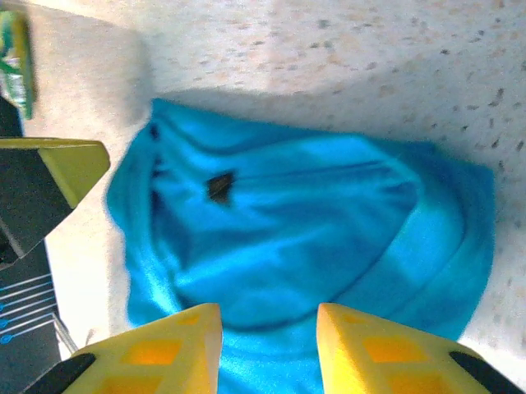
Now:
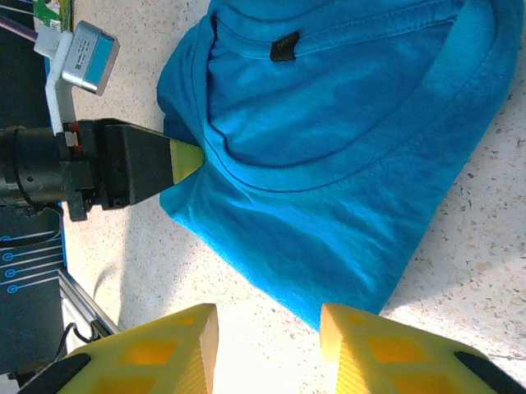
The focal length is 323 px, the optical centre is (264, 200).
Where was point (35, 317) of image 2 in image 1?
[33, 363]
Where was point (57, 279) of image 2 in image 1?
[52, 322]
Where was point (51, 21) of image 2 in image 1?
[10, 76]
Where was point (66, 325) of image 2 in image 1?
hidden
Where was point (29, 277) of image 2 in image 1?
[22, 324]
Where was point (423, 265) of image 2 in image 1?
out of view
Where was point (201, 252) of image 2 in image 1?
hidden
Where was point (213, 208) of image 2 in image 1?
hidden
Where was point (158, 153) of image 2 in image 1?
moved
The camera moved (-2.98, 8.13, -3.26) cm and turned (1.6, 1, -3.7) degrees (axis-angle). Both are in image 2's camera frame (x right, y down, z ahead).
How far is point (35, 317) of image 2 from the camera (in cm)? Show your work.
Same point in image 1: (33, 363)
Lens distortion: small
Without the rotation = (33, 363) rotated by (-1.6, -1, 3.7) degrees = (10, 361)
Parallax in y = 361 - 317 = 44 px
Pixels from centre = 361 - 200 = 161 px
Depth = (focal length · move down - pixels from centre · move ahead) / parallax = (323 · 8.13 - 161 · (-3.26)) / 44 = (2625.99 - (-524.86)) / 44 = 3150.85 / 44 = 71.6 cm
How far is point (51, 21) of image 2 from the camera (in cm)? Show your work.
Same point in image 1: (10, 76)
Lens distortion: small
Without the rotation = (10, 76) rotated by (-1.6, -1, 3.7) degrees = (12, 68)
Parallax in y = 68 - 21 = 47 px
Pixels from centre = 68 - 200 = -132 px
Depth = (focal length · move down - pixels from centre · move ahead) / parallax = (323 · 8.13 - (-132) · (-3.26)) / 47 = (2625.99 - 430.32) / 47 = 2195.67 / 47 = 46.7 cm
